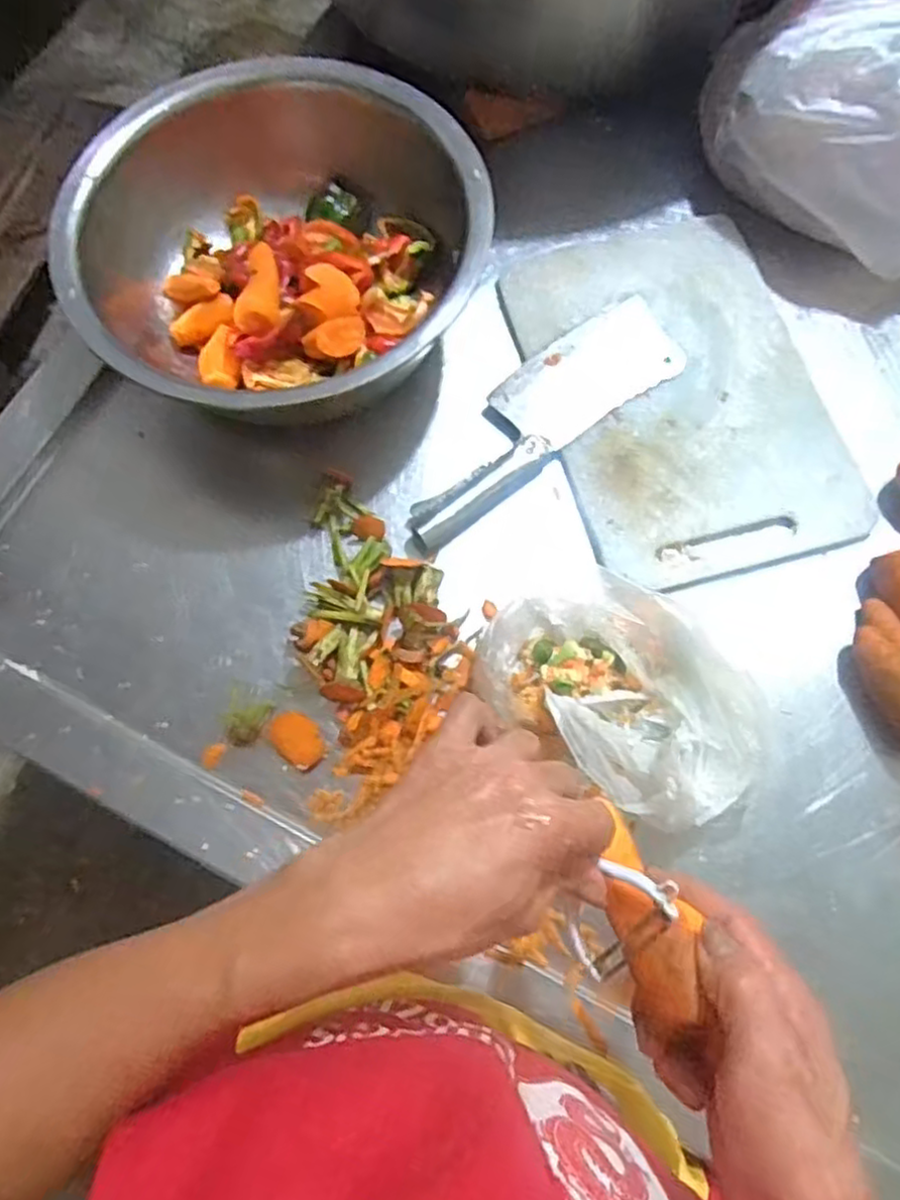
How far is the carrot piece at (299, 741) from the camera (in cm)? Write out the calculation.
Opposite edges: (274, 716), (320, 762)
True span ≈ 4.9 cm
Apparent span = √((320 − 274)² + (762 − 716)²) = 65 px
Focal length ≈ 710 px
Distance from the camera = focal length × true span / apparent span = 710 × 4.9 / 65 = 53.5 cm
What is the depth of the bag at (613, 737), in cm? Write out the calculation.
Opposite edges: (510, 601), (747, 791)
True span ≈ 22.6 cm
Apparent span = √((747 − 510)² + (791 − 601)²) = 304 px
Distance from the camera = focal length × true span / apparent span = 710 × 22.6 / 304 = 52.8 cm
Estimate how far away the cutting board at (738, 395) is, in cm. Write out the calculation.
Opposite edges: (618, 230), (750, 572)
True span ≈ 32.3 cm
Apparent span = √((750 − 618)² + (572 − 230)²) = 367 px
Distance from the camera = focal length × true span / apparent span = 710 × 32.3 / 367 = 62.5 cm
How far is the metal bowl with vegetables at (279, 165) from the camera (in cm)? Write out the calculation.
Opposite edges: (48, 239), (493, 239)
True span ≈ 38.2 cm
Apparent span = 493 − 48 = 445 px
Distance from the camera = focal length × true span / apparent span = 710 × 38.2 / 445 = 60.9 cm
